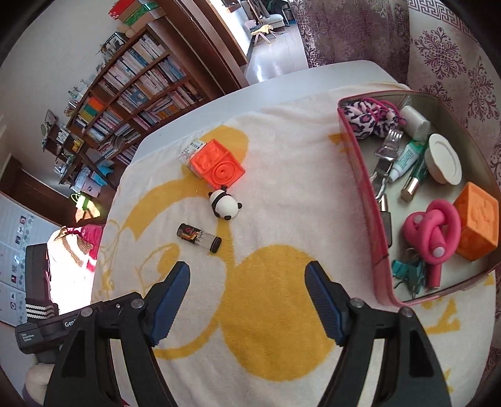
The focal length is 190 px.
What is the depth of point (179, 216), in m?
0.311
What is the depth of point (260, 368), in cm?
15.8
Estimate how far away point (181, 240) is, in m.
0.286
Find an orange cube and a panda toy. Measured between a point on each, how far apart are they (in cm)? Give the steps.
Orange cube: at (214, 163), depth ≈ 25.2 cm
Panda toy: at (225, 207), depth ≈ 24.6 cm
Difference in the image plane ≈ 6.2 cm
Depth difference = 25.2 - 24.6 = 0.6 cm
Total distance = √(difference in the image plane² + depth difference²) = √(6.2² + 0.6²) = 6.2 cm
